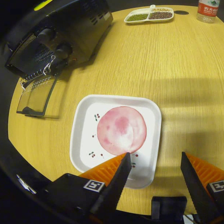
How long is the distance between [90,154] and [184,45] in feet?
0.953

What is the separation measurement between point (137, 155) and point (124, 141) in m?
0.030

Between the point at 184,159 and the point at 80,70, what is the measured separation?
0.955 ft

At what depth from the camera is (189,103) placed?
5.35 inches

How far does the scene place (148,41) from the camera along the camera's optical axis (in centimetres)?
20.0

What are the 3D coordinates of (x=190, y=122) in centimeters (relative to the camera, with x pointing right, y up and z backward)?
(10.2, -1.8, -13.0)

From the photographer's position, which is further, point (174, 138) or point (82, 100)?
point (82, 100)

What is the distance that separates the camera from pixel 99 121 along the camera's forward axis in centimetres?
19.2

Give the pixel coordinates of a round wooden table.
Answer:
(207, 94)

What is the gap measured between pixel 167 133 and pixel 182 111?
4.2 centimetres

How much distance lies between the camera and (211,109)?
0.118m

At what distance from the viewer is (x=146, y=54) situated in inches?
7.56

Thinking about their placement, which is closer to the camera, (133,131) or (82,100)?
(133,131)

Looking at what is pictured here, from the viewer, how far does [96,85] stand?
223 millimetres

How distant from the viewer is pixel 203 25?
147 millimetres

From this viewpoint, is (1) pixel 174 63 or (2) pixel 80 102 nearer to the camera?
(1) pixel 174 63

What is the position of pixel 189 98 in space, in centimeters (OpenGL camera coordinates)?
(10.7, 2.3, -13.8)

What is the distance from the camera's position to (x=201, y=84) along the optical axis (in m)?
0.132
